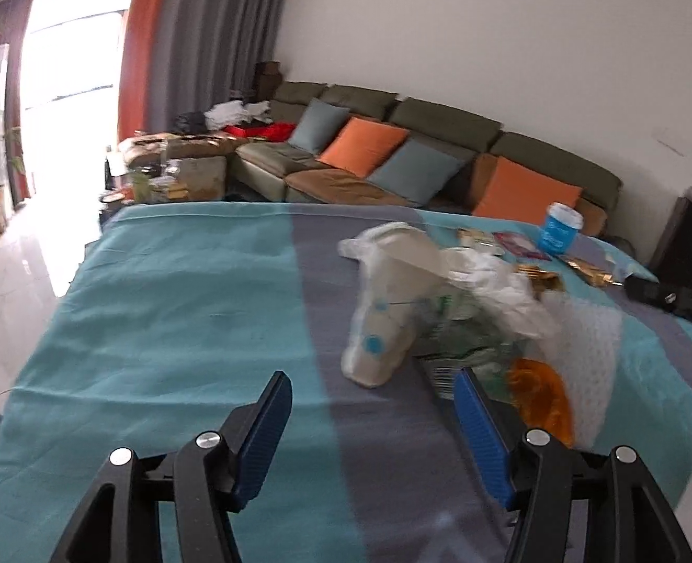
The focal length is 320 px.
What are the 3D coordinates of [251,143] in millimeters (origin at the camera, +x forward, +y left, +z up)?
(2192, 726, 1035)

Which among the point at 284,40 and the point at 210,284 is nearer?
the point at 210,284

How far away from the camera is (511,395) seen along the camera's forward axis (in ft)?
0.577

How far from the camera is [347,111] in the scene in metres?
2.081

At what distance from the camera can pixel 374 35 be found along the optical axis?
2029 mm

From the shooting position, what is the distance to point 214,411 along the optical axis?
15.2 centimetres

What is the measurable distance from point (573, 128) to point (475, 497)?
6.168 feet

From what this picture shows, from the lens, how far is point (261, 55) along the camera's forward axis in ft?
9.805

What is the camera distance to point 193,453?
0.212 feet

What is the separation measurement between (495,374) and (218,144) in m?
2.440

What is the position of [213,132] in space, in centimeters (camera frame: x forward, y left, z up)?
(244.8, 119.3, 131.0)

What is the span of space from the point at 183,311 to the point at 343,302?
0.415ft

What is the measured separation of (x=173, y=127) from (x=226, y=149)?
110.2 centimetres

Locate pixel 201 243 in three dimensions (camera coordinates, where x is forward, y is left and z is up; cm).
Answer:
(29.3, 14.3, 3.8)

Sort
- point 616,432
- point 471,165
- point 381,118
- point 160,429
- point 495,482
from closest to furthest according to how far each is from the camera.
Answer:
1. point 495,482
2. point 160,429
3. point 616,432
4. point 471,165
5. point 381,118

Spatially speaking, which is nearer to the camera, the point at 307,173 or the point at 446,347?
the point at 446,347

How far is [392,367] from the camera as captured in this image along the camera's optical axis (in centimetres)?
19.1

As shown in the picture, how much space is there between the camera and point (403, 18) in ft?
5.903

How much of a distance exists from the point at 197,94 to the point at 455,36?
2735mm

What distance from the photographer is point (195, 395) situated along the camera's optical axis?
15.9cm

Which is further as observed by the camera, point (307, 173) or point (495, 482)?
point (307, 173)

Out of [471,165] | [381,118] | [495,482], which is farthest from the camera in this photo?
[381,118]

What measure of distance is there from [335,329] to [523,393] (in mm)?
139
